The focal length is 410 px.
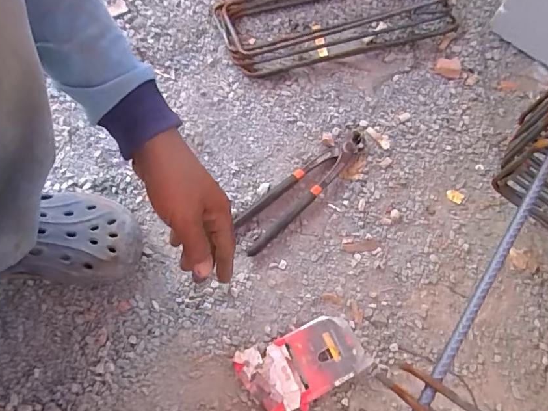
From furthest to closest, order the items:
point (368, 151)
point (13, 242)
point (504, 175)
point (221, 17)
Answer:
point (221, 17)
point (368, 151)
point (504, 175)
point (13, 242)

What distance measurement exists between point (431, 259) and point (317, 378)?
21.0 centimetres

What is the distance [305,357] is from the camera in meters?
0.480

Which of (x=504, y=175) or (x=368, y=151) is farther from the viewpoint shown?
(x=368, y=151)

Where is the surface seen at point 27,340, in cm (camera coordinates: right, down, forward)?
(-28.5, 15.6, 49.8)

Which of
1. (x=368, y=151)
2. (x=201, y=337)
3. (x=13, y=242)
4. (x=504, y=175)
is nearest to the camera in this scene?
(x=13, y=242)

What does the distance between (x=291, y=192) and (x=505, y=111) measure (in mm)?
353

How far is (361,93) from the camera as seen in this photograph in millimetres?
606

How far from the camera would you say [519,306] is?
0.508m

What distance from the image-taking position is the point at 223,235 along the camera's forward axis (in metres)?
0.396

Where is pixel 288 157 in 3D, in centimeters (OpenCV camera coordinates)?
(2.1, -6.8, 57.0)

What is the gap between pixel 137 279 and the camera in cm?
51.8

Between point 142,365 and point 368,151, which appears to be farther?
point 368,151

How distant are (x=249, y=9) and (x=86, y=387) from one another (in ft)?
1.859

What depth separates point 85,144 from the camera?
57.5cm

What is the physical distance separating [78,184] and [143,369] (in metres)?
0.254

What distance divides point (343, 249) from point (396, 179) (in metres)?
0.128

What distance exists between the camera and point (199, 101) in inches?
23.80

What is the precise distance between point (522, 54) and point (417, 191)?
303 mm

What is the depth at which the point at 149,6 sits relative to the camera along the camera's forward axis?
65.8 cm

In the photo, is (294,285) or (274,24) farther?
(274,24)

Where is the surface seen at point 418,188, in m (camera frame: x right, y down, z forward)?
(0.202, -0.023, 0.560)

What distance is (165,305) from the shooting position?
1.662 feet
